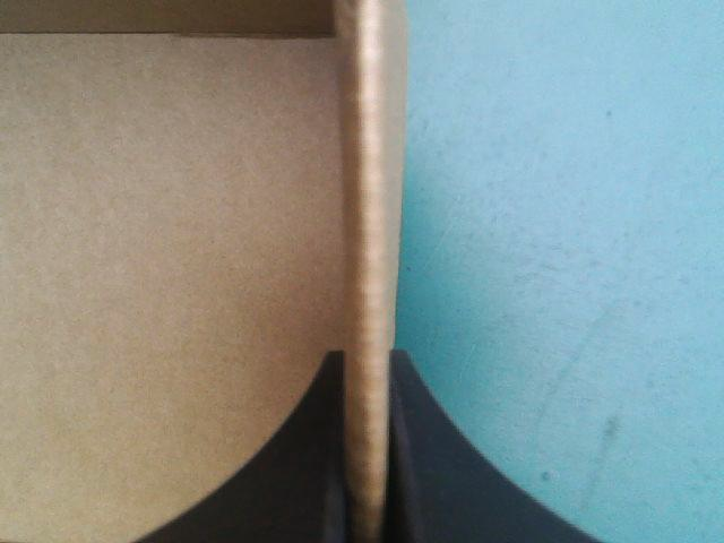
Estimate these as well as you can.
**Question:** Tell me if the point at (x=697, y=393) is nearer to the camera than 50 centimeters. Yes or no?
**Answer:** Yes.

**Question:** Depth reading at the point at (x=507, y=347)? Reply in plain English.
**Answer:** From the viewpoint of this photo, the point at (x=507, y=347) is 27.0 centimeters away.

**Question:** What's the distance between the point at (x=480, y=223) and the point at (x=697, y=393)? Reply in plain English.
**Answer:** The point at (x=697, y=393) lies at a distance from the point at (x=480, y=223) of about 12.6 centimeters.

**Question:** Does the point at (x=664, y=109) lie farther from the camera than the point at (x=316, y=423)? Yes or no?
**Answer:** Yes.

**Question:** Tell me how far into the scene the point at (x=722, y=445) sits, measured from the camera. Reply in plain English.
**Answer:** The distance between the lens and the point at (x=722, y=445) is 25.9 centimeters.

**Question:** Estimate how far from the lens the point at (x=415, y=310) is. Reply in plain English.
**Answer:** From where the picture was taken, the point at (x=415, y=310) is about 27.4 centimeters away.

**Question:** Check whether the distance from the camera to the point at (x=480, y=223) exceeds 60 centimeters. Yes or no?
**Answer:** No.

